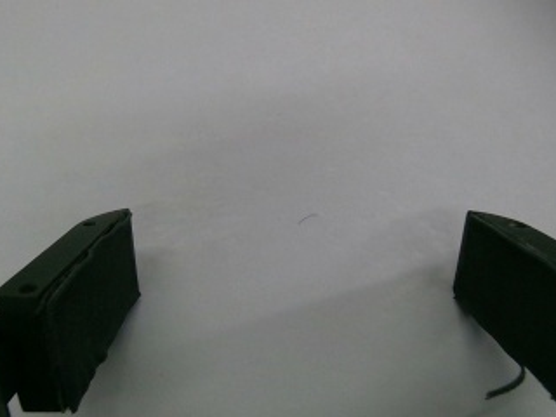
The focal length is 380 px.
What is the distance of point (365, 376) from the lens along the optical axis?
3.62 inches

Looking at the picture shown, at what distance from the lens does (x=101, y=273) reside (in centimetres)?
7.3

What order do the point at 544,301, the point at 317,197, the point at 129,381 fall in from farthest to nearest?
the point at 317,197
the point at 129,381
the point at 544,301

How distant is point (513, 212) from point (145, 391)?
0.11 meters

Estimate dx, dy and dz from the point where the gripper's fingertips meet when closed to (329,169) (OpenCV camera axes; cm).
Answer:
(1.1, -2.0, 0.4)

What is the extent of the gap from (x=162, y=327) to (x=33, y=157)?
0.233ft

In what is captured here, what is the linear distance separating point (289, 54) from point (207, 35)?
0.03m

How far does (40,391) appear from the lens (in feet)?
0.20

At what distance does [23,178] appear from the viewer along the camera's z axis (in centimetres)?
11.4

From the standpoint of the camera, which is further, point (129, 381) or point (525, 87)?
point (525, 87)

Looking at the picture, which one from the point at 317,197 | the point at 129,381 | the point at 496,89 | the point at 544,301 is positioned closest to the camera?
the point at 544,301

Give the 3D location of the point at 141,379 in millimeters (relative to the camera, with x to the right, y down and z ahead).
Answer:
(-33, 42, 90)

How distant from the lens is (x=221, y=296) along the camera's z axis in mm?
99

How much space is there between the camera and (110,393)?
8.8 cm

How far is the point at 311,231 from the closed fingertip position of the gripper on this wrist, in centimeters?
0.7

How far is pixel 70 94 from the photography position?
12.9 centimetres

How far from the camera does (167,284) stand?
101 mm

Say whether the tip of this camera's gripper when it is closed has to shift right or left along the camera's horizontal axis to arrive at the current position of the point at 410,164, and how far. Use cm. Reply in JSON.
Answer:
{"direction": "right", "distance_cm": 3.6}

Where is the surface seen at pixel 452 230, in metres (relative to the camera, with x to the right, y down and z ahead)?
(0.050, 0.006, 0.110)

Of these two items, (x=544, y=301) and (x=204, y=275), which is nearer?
(x=544, y=301)

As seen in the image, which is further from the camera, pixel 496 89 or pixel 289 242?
pixel 496 89

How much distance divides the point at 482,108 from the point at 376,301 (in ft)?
0.26

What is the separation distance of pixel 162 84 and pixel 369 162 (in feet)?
0.25

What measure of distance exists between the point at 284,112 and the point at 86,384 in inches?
3.77

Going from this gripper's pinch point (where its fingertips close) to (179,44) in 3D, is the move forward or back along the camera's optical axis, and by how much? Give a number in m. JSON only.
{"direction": "forward", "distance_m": 0.026}

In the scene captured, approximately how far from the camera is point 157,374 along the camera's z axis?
0.09 metres

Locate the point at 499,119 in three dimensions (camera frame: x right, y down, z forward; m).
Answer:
(0.074, -0.030, 0.128)
